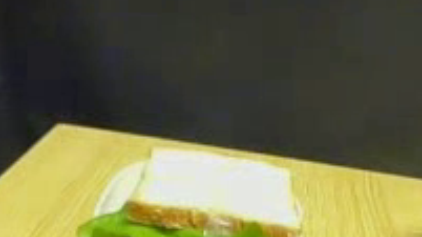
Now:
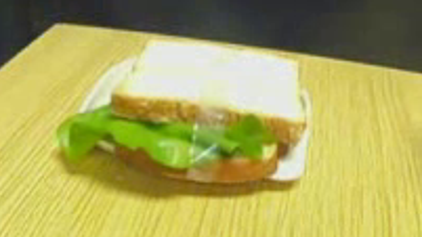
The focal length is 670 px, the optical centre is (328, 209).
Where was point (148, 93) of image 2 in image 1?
[160, 200]
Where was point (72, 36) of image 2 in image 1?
[76, 137]
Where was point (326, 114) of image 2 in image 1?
[317, 218]
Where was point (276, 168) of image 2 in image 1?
out of view
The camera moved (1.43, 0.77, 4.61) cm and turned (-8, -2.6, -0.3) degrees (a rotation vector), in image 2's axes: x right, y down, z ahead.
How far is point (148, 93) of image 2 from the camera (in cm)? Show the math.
Match in image 1: (160, 200)
Lens distortion: too large to triangulate
Depth by eye ≈ 34.1 cm
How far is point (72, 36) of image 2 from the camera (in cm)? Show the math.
Match in image 1: (76, 137)
Lens distortion: too large to triangulate
Depth by eye ≈ 53.5 cm
